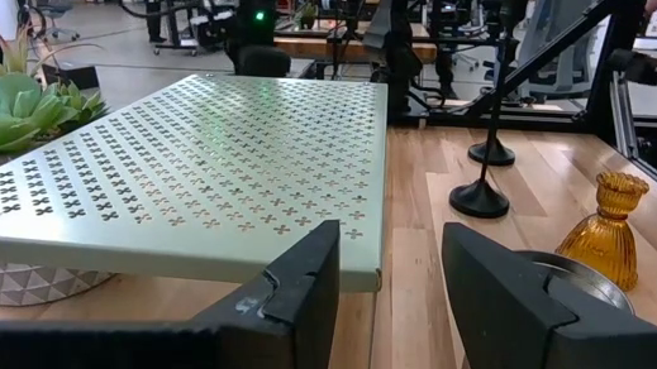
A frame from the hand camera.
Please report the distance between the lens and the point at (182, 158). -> 10.2 inches
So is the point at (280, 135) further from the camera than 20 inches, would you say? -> nope
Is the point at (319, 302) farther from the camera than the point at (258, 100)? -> nope
